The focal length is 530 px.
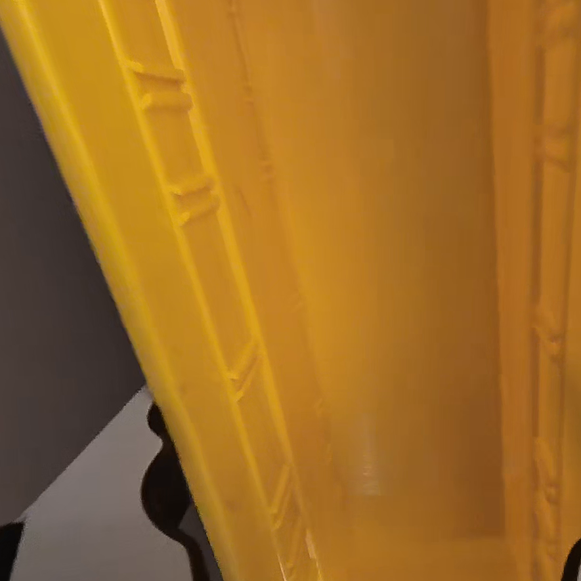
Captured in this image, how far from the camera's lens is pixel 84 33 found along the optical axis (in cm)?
11.7

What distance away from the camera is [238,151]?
17.5 centimetres

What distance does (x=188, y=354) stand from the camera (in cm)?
12.7

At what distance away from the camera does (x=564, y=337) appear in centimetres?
12.0

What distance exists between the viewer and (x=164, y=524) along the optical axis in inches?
3.71

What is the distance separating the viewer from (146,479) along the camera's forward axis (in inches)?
3.75

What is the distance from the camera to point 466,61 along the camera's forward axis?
0.179m
